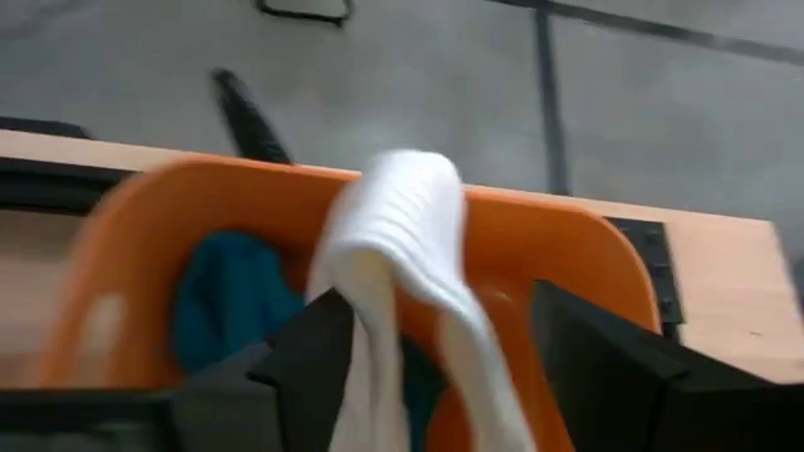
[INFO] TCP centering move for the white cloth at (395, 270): 0.6 inches left; 0.3 inches up
